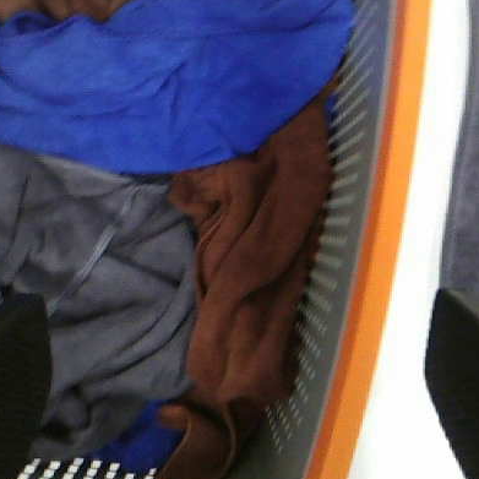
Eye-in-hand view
1. Distance from the end of the fingers to the blue cloth located at (x=179, y=83), please. Measure in cm.
26.5
